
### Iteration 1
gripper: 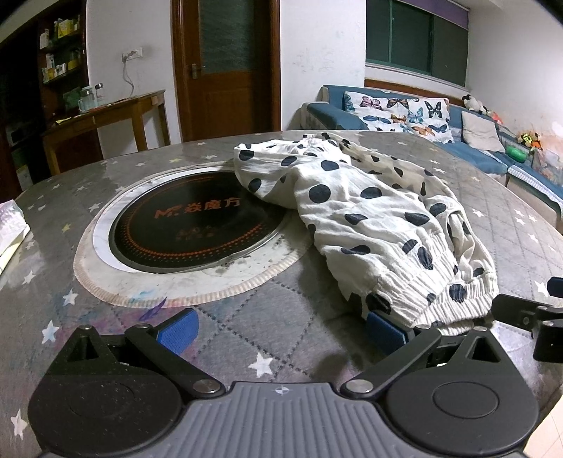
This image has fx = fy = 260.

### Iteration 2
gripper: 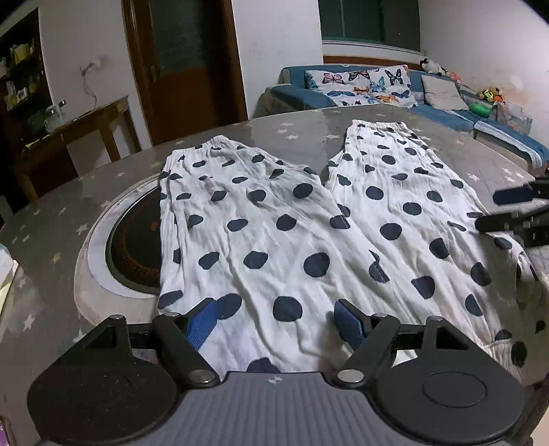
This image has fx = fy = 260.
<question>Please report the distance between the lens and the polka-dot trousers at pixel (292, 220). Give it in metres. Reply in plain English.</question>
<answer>Estimated at 0.234 meters.</answer>
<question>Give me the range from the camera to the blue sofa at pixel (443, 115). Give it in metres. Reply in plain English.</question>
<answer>It's 1.808 meters away.</answer>
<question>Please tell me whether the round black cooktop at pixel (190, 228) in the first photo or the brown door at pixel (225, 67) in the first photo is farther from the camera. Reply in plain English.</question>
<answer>The brown door is further away.</answer>
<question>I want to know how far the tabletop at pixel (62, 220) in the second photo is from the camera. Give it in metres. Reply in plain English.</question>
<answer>Somewhere near 0.321 meters.</answer>
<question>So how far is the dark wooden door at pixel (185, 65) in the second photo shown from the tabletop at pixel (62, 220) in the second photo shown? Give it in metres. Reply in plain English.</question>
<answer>2.168 meters</answer>
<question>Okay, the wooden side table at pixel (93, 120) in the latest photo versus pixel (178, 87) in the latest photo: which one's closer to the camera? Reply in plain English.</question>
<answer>The wooden side table at pixel (93, 120) in the latest photo sits closer.</answer>
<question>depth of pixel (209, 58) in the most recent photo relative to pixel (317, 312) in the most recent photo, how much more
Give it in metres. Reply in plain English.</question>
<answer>Around 1.646 meters deeper.</answer>
